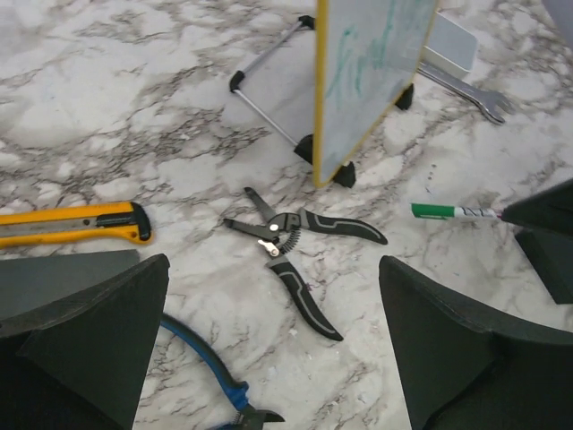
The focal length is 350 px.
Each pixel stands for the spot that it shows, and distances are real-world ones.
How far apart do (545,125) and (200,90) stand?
49.4 centimetres

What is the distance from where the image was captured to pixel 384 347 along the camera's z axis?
360mm

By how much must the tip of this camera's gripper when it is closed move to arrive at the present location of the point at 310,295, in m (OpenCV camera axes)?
(0.027, 0.055, 0.193)

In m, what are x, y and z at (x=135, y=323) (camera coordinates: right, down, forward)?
(-0.051, 0.035, 0.115)

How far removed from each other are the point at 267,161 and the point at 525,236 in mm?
333

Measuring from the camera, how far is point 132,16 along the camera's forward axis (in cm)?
37.4

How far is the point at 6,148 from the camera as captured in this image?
0.31 m

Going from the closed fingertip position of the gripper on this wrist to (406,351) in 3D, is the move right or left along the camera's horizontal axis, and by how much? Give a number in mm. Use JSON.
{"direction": "right", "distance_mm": 46}

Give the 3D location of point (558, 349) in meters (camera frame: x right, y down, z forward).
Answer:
(0.040, 0.019, 0.051)

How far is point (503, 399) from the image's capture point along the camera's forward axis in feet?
0.21

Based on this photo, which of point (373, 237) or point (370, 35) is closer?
point (370, 35)

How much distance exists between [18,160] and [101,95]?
0.10 m

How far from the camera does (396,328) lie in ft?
0.42

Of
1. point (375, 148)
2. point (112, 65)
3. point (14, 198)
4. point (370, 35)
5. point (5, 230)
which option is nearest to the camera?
point (370, 35)

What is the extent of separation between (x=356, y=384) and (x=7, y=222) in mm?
340

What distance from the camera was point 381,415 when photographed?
342mm

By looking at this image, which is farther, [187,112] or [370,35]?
[187,112]

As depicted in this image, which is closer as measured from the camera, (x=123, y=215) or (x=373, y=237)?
(x=123, y=215)

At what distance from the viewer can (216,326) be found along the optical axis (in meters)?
0.32

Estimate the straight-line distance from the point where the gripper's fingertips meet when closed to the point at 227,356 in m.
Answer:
0.20

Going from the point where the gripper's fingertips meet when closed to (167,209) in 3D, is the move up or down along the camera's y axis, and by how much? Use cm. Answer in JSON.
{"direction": "up", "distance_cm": 2.9}

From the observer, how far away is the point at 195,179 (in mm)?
349

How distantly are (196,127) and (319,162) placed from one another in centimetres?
13.8

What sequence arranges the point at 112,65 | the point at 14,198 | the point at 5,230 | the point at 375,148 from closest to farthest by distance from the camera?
the point at 5,230
the point at 14,198
the point at 112,65
the point at 375,148

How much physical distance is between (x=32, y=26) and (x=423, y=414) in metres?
0.45

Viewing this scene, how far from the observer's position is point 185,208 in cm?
33.9

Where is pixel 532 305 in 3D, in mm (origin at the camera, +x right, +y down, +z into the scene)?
(297, 106, 424)
